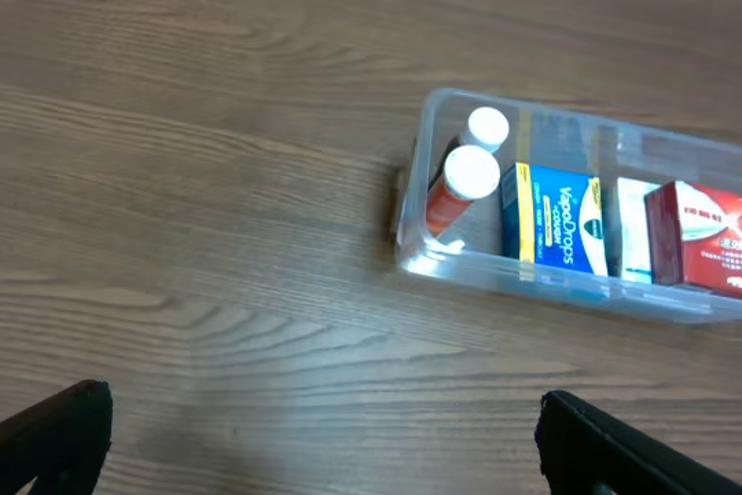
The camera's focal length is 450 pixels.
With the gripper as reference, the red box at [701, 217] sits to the right.
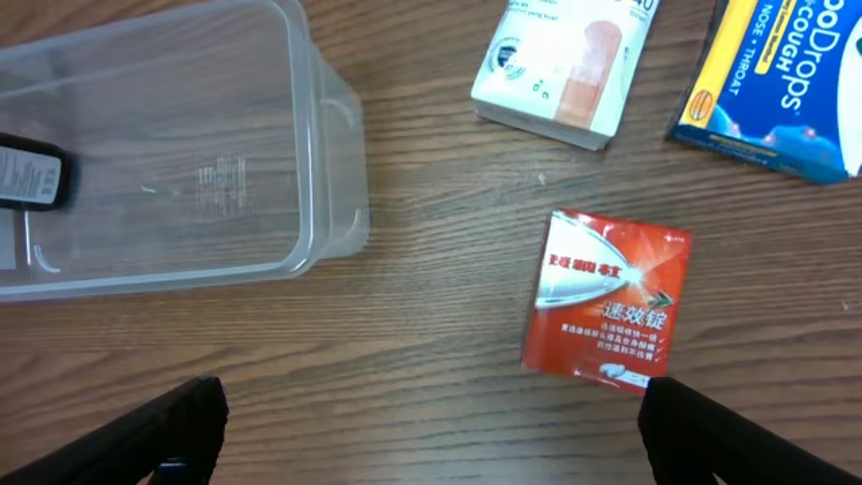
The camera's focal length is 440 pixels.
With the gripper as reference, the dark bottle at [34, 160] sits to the left.
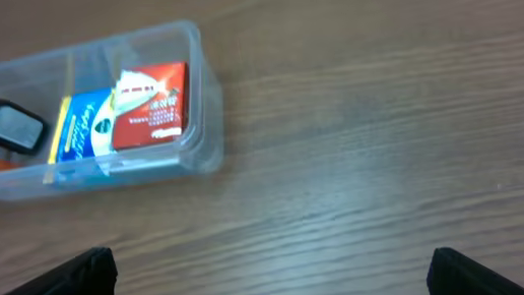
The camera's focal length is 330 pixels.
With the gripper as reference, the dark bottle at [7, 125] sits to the left.
